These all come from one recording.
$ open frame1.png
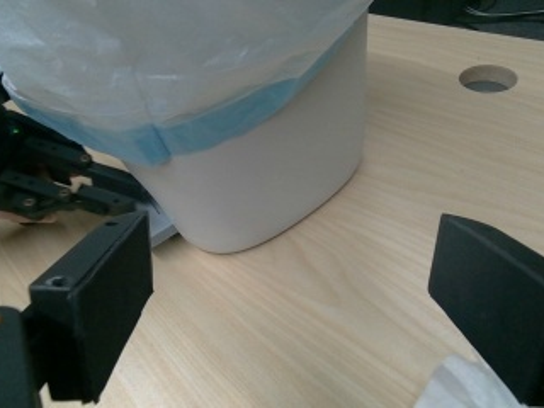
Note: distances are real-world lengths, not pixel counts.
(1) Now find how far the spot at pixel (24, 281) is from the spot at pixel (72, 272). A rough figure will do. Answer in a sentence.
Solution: Measured point to point, the spot at pixel (72, 272) and the spot at pixel (24, 281) are 296 mm apart.
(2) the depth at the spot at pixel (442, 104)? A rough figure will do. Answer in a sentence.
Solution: The spot at pixel (442, 104) appears at a camera distance of 354 mm.
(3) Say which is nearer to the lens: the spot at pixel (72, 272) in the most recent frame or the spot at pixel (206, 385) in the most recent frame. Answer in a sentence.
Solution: The spot at pixel (72, 272) in the most recent frame and the spot at pixel (206, 385) in the most recent frame differ in depth, and the closer of them is the spot at pixel (72, 272) in the most recent frame.
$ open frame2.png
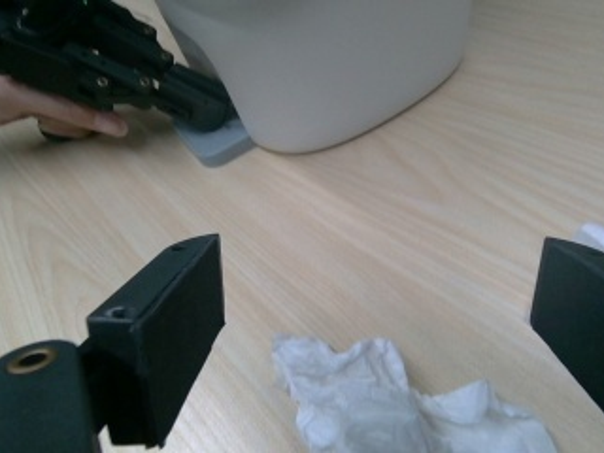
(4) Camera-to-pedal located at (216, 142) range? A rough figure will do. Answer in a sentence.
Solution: The camera is separated from the pedal located at (216, 142) by 270 mm.
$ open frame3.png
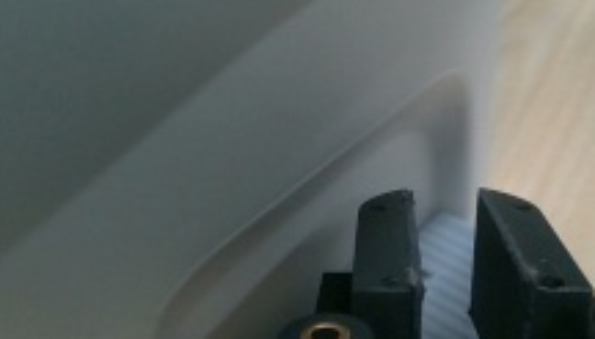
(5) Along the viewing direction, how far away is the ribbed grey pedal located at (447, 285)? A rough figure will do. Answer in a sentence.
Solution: The z-distance from the camera to the ribbed grey pedal located at (447, 285) is 105 mm.
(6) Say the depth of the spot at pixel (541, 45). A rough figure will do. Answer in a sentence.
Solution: The spot at pixel (541, 45) has a depth from the camera of 232 mm.
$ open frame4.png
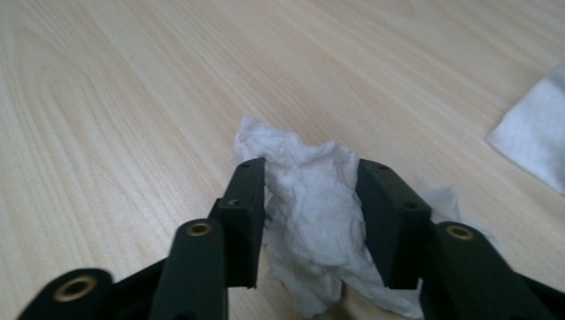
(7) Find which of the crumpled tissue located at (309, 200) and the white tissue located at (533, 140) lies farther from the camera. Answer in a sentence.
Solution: Looking at the crumpled tissue located at (309, 200) and the white tissue located at (533, 140), the one further back is the white tissue.
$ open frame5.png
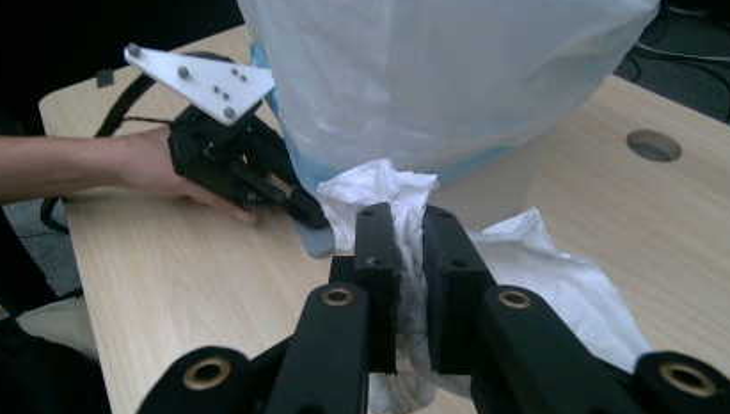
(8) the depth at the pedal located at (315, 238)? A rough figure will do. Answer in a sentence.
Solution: Seen from the camera, the pedal located at (315, 238) lies at a depth of 328 mm.
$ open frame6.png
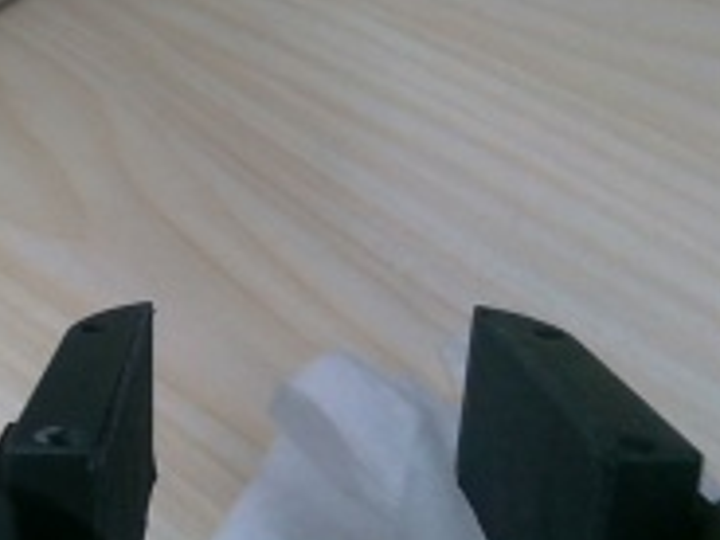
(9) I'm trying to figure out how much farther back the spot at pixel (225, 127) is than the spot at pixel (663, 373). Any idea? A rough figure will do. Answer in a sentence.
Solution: Seen from the camera, the spot at pixel (225, 127) lies further off than the spot at pixel (663, 373) by about 29 mm.
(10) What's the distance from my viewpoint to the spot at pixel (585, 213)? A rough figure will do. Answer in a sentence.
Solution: The depth at the spot at pixel (585, 213) is 172 mm.
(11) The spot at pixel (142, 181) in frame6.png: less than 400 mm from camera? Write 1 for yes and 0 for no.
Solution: 1
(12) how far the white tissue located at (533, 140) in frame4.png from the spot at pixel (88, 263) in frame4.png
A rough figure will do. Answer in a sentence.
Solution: The estimated distance from the spot at pixel (88, 263) in frame4.png to the white tissue located at (533, 140) in frame4.png is 181 mm.
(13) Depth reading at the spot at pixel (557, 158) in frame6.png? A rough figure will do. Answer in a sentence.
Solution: Seen from the camera, the spot at pixel (557, 158) in frame6.png lies at a depth of 178 mm.
